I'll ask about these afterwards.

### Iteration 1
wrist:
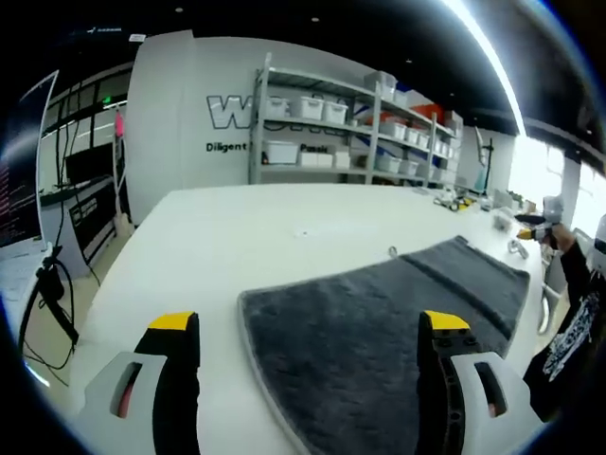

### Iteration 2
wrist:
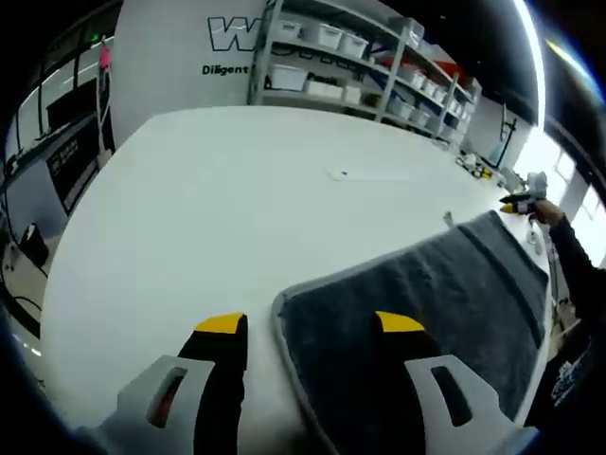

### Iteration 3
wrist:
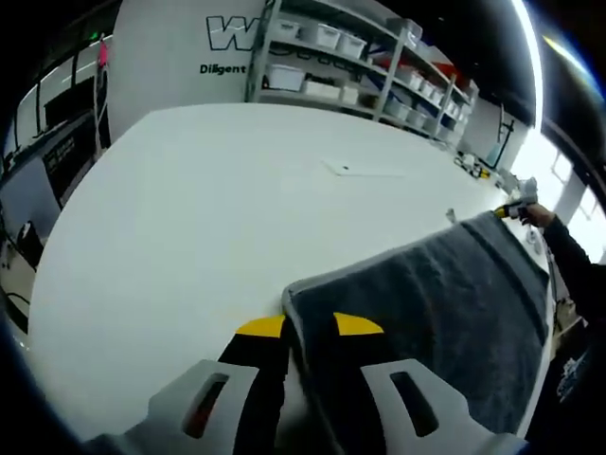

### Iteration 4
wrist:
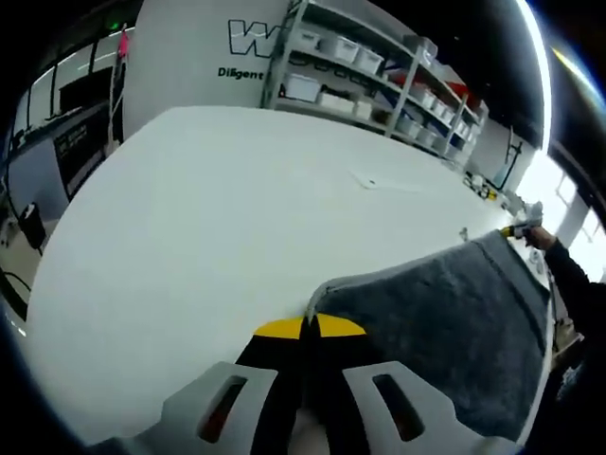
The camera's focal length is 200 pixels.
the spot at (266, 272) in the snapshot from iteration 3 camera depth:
15.5 cm
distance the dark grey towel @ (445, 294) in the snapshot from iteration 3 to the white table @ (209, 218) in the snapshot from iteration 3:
24.4 cm
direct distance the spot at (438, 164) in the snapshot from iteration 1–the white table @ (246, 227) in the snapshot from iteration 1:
507.4 cm
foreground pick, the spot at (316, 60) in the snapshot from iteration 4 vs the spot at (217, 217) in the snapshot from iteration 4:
the spot at (217, 217) in the snapshot from iteration 4
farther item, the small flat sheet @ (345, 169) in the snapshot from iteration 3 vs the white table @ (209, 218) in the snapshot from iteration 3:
the small flat sheet
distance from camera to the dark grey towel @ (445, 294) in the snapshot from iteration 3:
15.2 cm
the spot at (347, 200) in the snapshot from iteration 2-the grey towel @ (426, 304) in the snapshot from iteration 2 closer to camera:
the grey towel @ (426, 304) in the snapshot from iteration 2
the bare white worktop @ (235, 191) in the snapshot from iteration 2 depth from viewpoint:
25.2 cm
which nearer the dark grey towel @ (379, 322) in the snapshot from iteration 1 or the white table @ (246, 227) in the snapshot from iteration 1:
the dark grey towel
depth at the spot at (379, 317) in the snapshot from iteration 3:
12.2 cm
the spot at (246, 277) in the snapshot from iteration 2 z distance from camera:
16.5 cm
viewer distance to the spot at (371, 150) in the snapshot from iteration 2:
50.0 cm
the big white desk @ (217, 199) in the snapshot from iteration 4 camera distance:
20.3 cm
